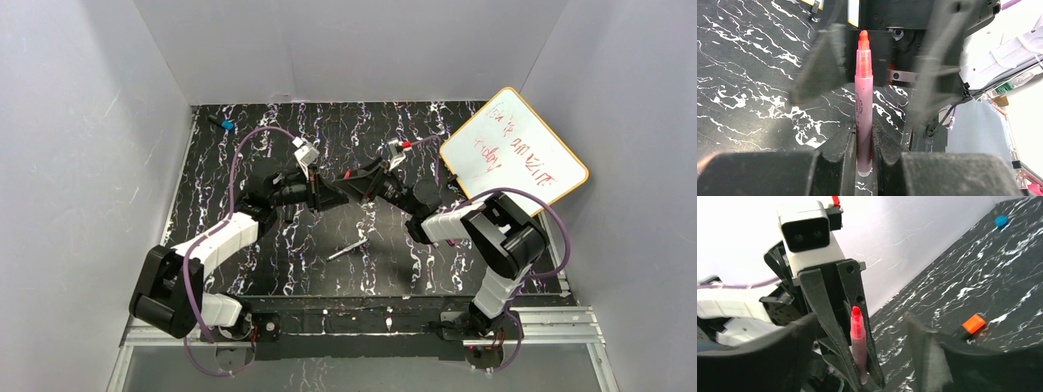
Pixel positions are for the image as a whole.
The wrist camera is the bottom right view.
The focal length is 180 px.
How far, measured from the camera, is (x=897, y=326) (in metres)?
0.530

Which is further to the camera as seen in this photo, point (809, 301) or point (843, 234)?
point (843, 234)

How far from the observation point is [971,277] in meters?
0.448

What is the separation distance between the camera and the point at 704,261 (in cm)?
60.8

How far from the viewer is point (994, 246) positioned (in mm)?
465

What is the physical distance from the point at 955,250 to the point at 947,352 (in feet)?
2.025

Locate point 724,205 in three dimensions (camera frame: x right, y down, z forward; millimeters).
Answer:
(-465, -289, 559)

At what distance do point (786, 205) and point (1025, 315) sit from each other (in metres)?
0.373

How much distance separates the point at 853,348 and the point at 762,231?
0.638 metres

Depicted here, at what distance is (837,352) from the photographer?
0.165 m

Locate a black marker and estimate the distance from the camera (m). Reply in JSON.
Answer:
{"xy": [972, 326], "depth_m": 0.329}

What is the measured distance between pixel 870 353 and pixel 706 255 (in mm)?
747

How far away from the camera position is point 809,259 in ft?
0.595

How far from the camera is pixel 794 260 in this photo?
180 millimetres

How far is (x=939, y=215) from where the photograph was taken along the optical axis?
64.1 centimetres

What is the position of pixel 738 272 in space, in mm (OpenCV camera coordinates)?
(-480, -84, 635)

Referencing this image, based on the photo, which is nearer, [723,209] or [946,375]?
[946,375]

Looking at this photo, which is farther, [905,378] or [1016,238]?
[1016,238]
